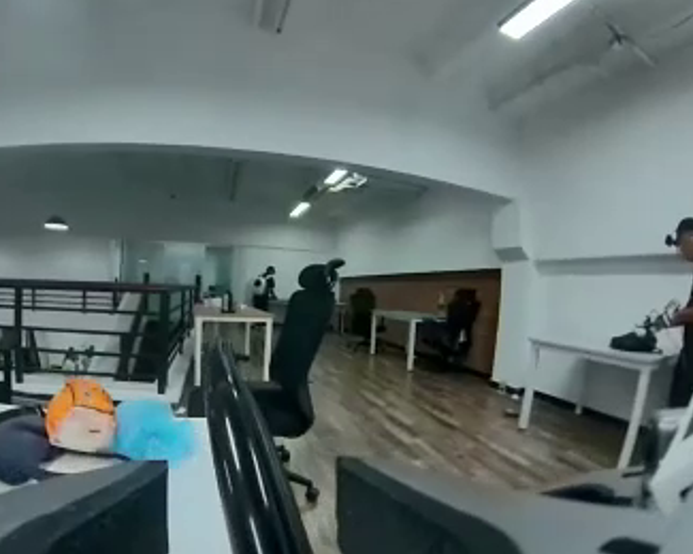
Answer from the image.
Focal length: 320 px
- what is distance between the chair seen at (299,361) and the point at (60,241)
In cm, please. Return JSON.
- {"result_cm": 427}
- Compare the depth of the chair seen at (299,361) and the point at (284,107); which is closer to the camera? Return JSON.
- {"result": "chair seen at (299,361)"}
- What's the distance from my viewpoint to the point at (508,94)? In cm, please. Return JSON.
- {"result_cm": 334}
